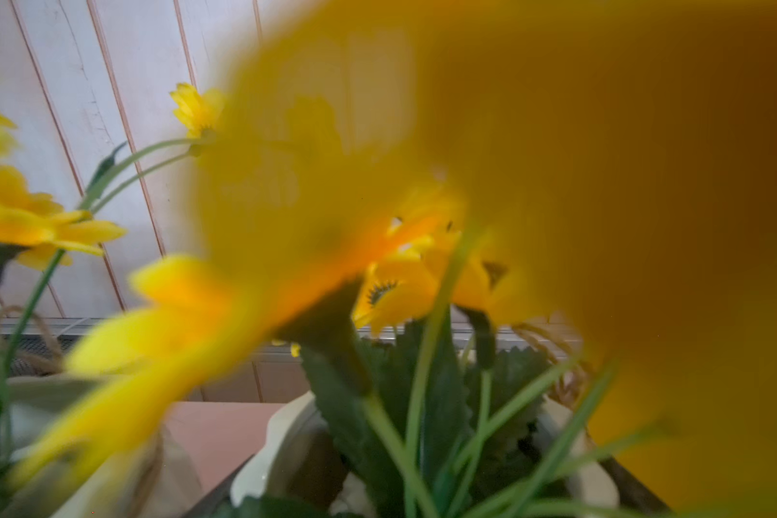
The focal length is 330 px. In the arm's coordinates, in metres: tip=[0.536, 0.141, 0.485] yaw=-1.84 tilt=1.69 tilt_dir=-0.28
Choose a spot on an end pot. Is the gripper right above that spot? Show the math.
End pot: pixel (594, 483)
Going straight down, the gripper lands at: (432, 472)
Offset right in the picture ≈ 0.037 m
Offset up in the picture ≈ -0.016 m
Picture right, in the arm's axes = (cos(yaw), sin(yaw)) = (cos(-1.84), sin(-1.84)) = (-0.266, -0.964)
Picture up, in the arm's axes = (-sin(yaw), cos(yaw)) = (0.964, -0.266)
Move = offset right × picture right + offset up × picture up = 0.037 × (-0.266, -0.964) + (-0.016) × (0.964, -0.266) = (-0.025, -0.031) m
Target = tip + move = (0.536, 0.141) + (-0.025, -0.031) = (0.511, 0.110) m
Distance to move = √((-0.025)² + (-0.031)²) = 0.040 m
Lined up (within 0.02 m)? 0.040 ≥ 0.02, so no
